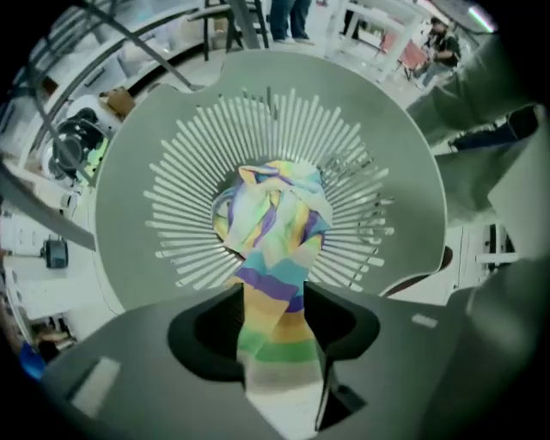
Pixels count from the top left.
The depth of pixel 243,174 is eleven inches.
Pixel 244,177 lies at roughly eleven inches from the camera.
